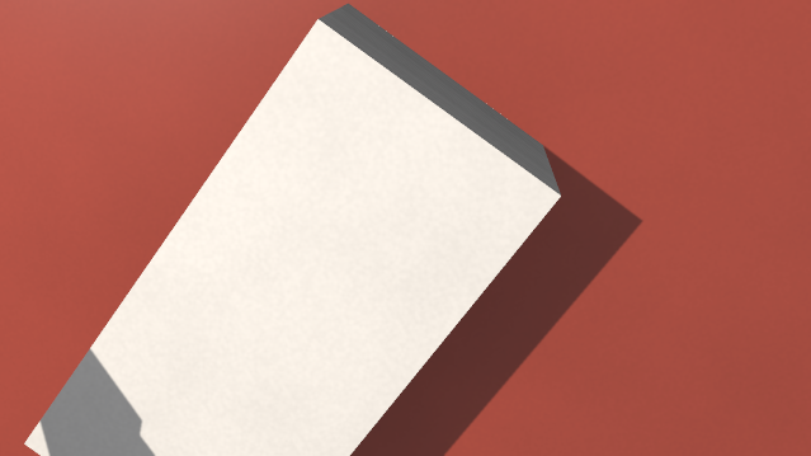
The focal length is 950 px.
how much sideways and how much vertical for the gripper to target the spot at pixel column 395, row 65
Answer in millimetres. Right 3 millimetres and up 22 millimetres.
how much do we translate the arm in the plane perpendicular to the gripper's axis to target the spot at pixel column 144, row 408
Answer in millimetres. Left 32 millimetres and down 23 millimetres.
What distance lies between the block at column 311, row 263 and the tips of the gripper in millimetres? Approximately 22 millimetres.
In a straight line, how far is the spot at pixel column 36, row 323 from the fingertips in millimetres? Approximately 84 millimetres.
Along the approach axis, how far is the spot at pixel column 395, row 65 ahead of the jaws in millimetres? Approximately 35 millimetres.
